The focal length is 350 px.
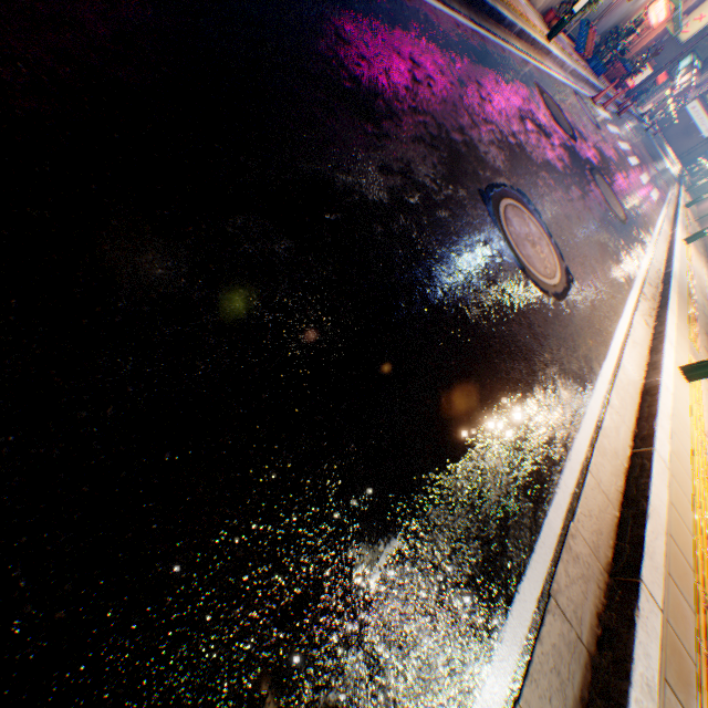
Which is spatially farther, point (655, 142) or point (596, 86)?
point (655, 142)

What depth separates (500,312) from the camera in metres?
2.76

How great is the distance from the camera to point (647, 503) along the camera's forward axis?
2537 mm

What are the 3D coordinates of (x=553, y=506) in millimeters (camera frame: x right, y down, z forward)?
(1250, 953, 2217)

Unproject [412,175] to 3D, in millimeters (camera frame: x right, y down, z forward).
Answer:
(451, -1387, 2748)

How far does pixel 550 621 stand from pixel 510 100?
22.2 feet

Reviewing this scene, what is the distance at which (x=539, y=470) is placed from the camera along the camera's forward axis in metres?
2.27

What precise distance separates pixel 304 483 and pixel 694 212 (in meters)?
33.0

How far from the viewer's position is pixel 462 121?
3916 mm

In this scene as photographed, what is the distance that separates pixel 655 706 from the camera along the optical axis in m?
1.72

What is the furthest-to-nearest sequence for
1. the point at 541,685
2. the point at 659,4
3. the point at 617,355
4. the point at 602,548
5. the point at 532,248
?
the point at 659,4 > the point at 617,355 > the point at 532,248 > the point at 602,548 > the point at 541,685

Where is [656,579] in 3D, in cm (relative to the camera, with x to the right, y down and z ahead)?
(188, 140, 220)

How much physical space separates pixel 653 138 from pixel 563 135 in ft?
141

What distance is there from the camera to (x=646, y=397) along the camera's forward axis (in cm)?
375

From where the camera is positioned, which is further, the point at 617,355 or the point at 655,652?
the point at 617,355

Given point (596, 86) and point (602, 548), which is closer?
point (602, 548)

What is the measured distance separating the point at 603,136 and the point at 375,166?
12.9 m

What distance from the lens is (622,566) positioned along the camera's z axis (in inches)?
87.1

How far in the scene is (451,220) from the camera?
2.86 metres

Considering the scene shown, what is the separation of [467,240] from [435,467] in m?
1.94

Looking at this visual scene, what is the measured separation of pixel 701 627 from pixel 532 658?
1613mm

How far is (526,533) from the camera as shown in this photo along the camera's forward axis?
1967 millimetres

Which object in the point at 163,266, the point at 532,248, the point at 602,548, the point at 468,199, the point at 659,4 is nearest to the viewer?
the point at 163,266
